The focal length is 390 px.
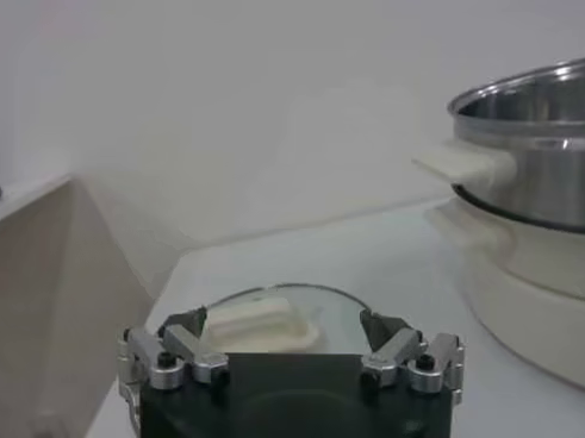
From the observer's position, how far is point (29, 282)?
0.790 m

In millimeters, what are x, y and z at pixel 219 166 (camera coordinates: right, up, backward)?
(-134, 97, -710)

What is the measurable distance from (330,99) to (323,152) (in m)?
0.092

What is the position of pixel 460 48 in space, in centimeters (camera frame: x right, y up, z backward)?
(27.1, 27.7, -64.9)

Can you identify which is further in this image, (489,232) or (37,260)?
(37,260)

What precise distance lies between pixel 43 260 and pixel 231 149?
18.08 inches

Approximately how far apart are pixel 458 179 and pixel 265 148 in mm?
453

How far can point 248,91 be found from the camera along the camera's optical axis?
0.667m

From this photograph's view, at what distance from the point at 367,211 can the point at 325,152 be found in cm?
13.5

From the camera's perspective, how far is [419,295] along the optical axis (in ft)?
1.592

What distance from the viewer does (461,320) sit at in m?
0.433

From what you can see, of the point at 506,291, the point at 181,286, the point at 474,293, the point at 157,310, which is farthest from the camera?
the point at 181,286

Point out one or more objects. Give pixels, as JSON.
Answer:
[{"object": "glass lid", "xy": [327, 304]}]

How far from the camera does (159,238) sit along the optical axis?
2.486 ft

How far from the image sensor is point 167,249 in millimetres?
766

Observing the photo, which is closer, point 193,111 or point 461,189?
point 461,189

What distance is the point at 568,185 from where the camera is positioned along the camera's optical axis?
0.854 feet

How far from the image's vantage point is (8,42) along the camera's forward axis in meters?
0.633
